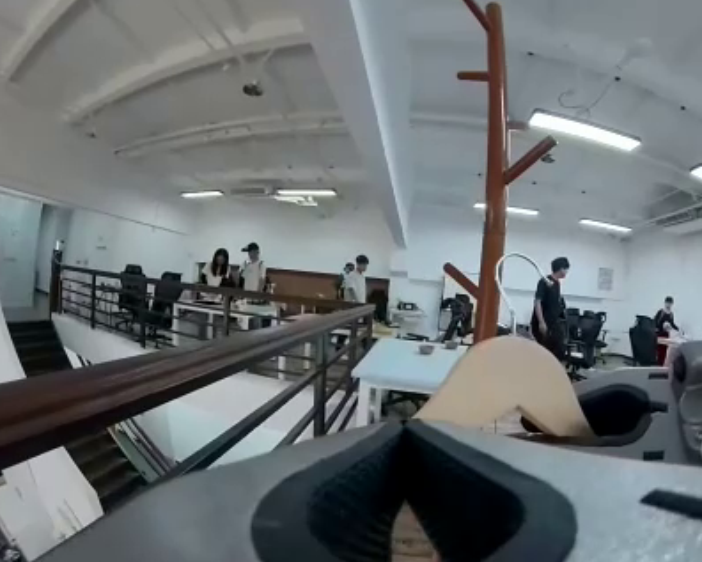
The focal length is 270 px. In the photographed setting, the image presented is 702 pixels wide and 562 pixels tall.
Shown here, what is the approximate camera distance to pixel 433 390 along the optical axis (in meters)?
1.119

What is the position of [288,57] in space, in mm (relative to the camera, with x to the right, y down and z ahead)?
(-790, -2494, 2554)

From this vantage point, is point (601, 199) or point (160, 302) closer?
point (160, 302)

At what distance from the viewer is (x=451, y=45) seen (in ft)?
6.797

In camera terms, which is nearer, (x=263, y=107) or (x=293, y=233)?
(x=263, y=107)

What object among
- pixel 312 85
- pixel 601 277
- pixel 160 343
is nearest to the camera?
pixel 312 85

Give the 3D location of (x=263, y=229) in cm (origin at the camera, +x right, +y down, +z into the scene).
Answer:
(-202.0, -117.4, 611.3)

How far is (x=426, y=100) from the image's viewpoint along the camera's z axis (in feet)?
9.694

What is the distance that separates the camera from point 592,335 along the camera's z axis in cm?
300.2

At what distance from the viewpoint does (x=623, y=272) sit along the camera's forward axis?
4.437 meters

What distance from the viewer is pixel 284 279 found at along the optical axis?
608.4 centimetres

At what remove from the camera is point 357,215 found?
18.865 feet

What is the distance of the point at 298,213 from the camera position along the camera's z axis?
5.976 metres

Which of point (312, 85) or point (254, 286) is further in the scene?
point (254, 286)

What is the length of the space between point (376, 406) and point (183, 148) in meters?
5.517

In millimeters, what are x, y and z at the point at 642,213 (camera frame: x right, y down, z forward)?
(6343, -1614, 3776)

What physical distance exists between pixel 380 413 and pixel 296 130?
152.20 inches

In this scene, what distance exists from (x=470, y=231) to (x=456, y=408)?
19.136 feet

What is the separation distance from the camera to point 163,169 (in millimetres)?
5415

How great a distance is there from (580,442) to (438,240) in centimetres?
568.9

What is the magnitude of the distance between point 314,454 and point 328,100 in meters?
4.017

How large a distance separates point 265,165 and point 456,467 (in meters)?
5.878

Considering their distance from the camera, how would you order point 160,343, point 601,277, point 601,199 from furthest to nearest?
1. point 601,277
2. point 601,199
3. point 160,343
